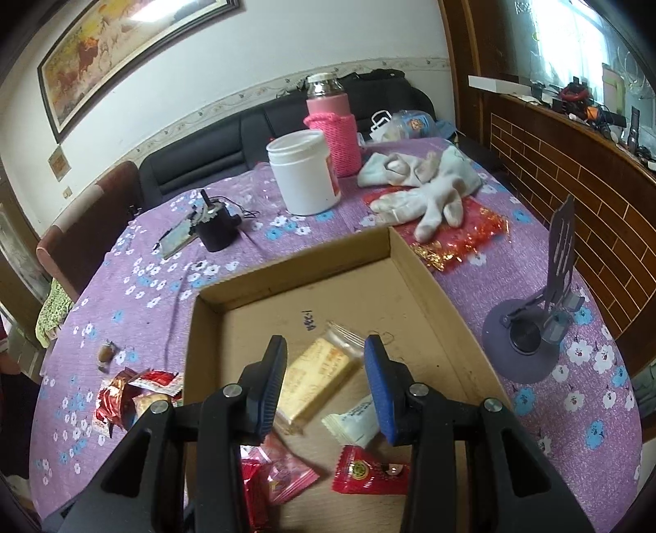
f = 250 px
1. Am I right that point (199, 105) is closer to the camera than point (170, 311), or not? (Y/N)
N
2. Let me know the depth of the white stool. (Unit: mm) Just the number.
No white stool in view
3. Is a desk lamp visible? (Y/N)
N
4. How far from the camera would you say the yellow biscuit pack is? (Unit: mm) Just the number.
171
